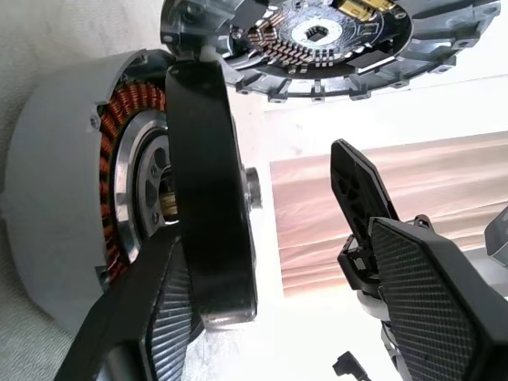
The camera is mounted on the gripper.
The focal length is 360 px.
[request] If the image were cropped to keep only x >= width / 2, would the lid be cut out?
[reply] No
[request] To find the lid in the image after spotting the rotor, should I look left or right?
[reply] Right
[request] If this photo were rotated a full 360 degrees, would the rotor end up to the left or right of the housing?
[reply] Right
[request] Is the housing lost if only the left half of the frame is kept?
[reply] No
